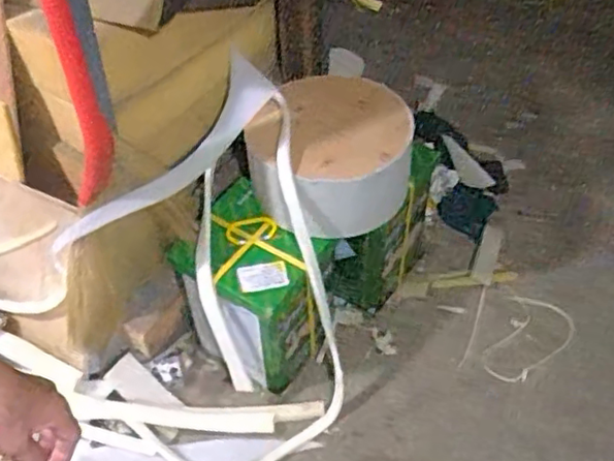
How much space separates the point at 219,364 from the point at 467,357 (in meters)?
0.550

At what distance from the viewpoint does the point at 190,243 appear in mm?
1212

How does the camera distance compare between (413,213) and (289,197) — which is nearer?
(289,197)

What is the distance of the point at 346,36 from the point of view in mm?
1432

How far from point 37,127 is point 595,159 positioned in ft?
4.752

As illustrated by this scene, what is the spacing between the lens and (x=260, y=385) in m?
1.349

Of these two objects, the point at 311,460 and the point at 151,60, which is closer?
the point at 151,60

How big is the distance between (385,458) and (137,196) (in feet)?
2.329

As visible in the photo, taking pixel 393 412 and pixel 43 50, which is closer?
pixel 43 50

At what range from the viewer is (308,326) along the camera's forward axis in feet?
4.142

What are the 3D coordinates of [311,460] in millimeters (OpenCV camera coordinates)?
(8, 453, 1286)

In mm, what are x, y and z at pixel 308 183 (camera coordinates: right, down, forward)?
(1, -82, 1133)

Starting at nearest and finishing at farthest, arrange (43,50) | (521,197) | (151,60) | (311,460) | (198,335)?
(43,50) → (151,60) → (311,460) → (198,335) → (521,197)

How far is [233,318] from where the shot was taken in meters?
1.241

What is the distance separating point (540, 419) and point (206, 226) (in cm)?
79.7

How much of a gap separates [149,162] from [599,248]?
3.854 ft

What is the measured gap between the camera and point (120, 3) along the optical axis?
97.9cm

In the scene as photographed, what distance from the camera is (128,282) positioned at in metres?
1.123

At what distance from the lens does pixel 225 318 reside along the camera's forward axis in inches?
48.64

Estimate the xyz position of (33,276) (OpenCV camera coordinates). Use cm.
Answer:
(-51.3, 8.6, 119.9)

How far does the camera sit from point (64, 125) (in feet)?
3.519

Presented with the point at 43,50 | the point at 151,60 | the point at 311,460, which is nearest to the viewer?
the point at 43,50

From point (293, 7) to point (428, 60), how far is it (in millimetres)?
741
